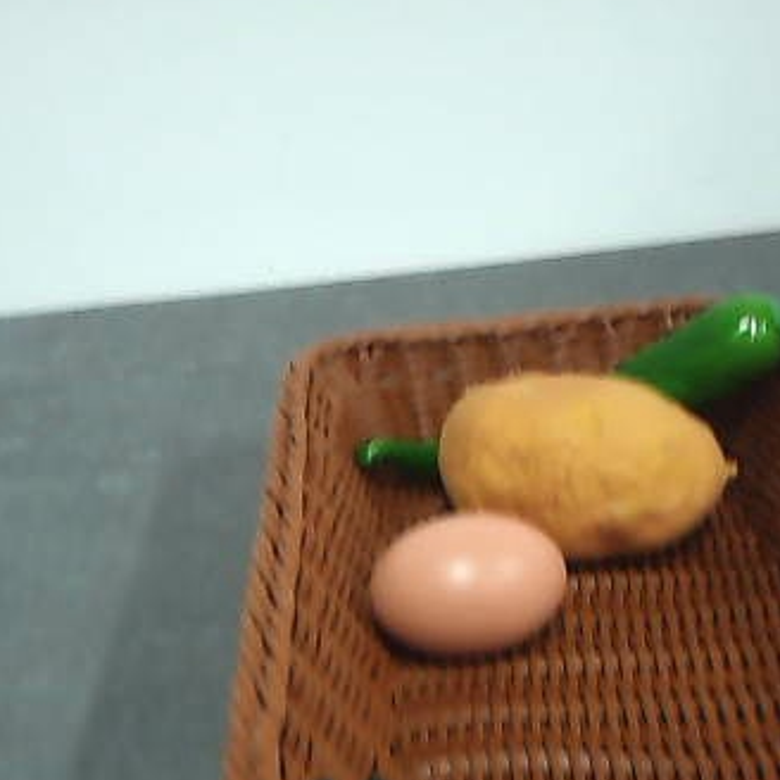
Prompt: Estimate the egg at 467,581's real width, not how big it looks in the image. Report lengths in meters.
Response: My estimate is 0.057 meters.

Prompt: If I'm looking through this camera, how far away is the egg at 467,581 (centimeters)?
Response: The egg at 467,581 sits about 30.9 centimeters away.

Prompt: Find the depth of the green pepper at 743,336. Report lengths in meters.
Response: Depth: 0.376 meters.

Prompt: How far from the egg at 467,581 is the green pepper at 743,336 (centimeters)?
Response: My estimate is 14.8 centimeters.

